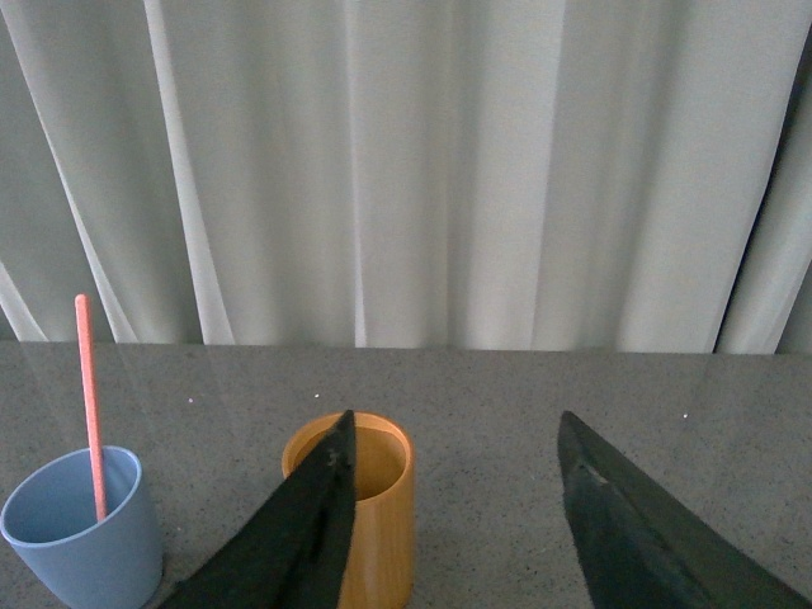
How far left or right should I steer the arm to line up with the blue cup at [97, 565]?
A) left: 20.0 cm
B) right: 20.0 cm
A) left: 20.0 cm

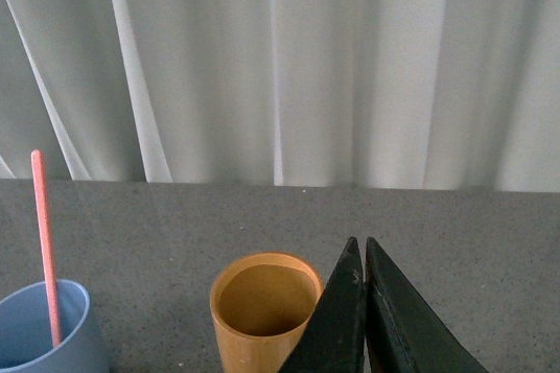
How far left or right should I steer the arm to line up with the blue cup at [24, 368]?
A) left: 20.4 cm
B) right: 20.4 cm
A) left: 20.4 cm

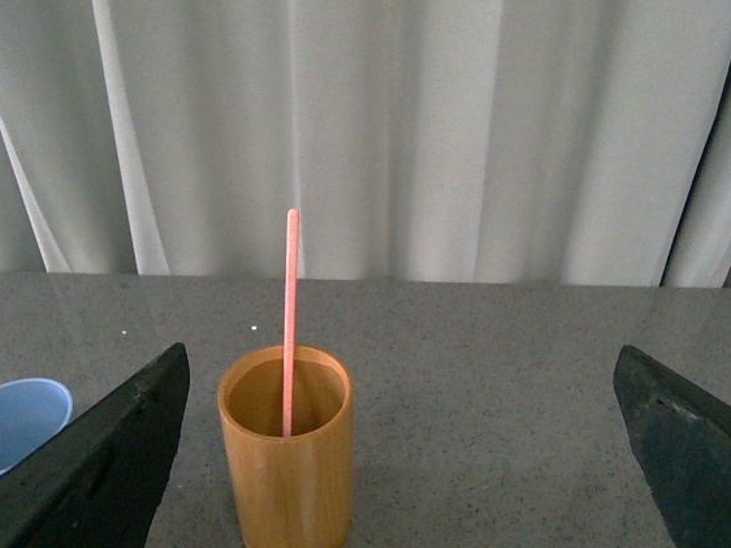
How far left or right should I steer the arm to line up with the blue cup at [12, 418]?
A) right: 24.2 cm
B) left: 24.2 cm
B) left: 24.2 cm

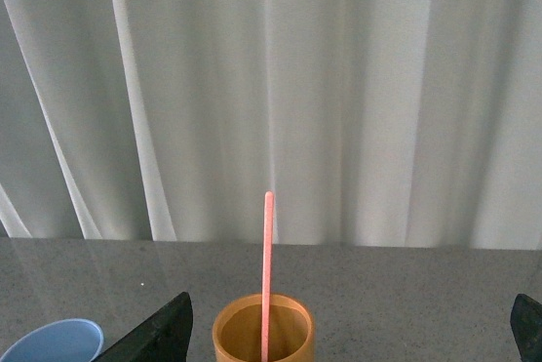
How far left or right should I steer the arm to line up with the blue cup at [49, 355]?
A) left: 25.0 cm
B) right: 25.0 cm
A) left: 25.0 cm

